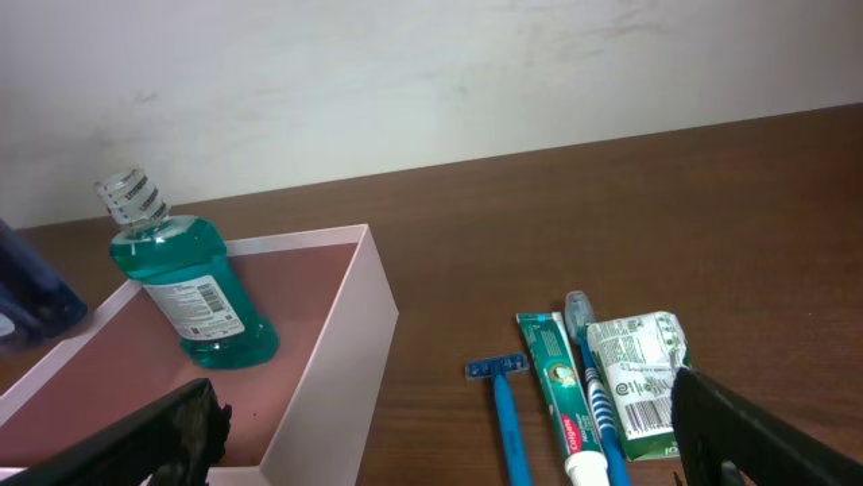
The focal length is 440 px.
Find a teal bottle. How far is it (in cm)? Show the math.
Location: (169, 251)
Edge pixels: (112, 177), (257, 364)
Apparent span = sqrt((257 - 112)**2 + (364 - 177)**2) = 237 px
True span ~ 17.3 cm
Distance = focal length * true span / apparent span = 440 * 17.3 / 237 = 32.1 cm
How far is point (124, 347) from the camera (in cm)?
32.8
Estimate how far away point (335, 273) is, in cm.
35.9
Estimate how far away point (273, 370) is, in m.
0.354
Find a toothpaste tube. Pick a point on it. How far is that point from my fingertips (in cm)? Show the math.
Where the fingertips would meet: at (426, 402), depth ~ 9.5 cm
Toothpaste tube: at (585, 465), depth ~ 21.9 cm
Ahead = object depth - fingertip depth = 21.9 - 9.5 = 12.4 cm
Right of the fingertips ~ 8.0 cm
Down from the fingertips ~ 7.8 cm
Total distance = sqrt(ahead**2 + right**2 + down**2) = sqrt(12.4**2 + 8.0**2 + 7.8**2) = 16.7 cm
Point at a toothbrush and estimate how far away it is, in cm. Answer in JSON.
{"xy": [580, 311], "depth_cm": 30.7}
